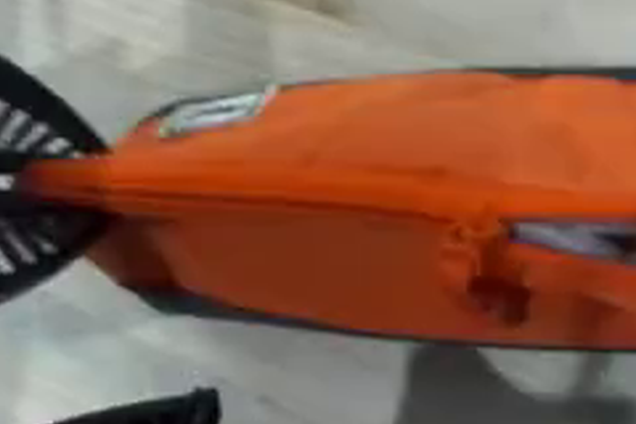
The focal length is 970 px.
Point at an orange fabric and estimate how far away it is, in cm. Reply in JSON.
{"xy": [321, 210], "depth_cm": 25.7}
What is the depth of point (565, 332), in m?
0.274
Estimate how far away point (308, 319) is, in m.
0.320
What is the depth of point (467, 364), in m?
0.335
